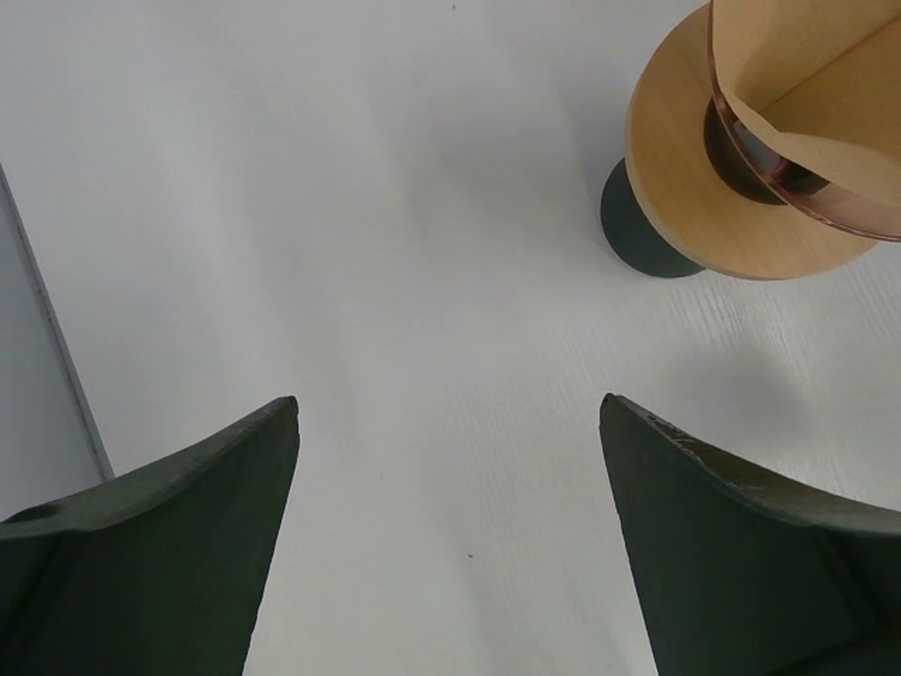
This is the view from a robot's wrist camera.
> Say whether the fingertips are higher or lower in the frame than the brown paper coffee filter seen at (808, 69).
lower
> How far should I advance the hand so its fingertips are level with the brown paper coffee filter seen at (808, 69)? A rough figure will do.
about 13 cm
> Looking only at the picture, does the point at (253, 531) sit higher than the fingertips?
no
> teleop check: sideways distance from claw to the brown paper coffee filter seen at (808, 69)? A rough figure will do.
14 cm to the right
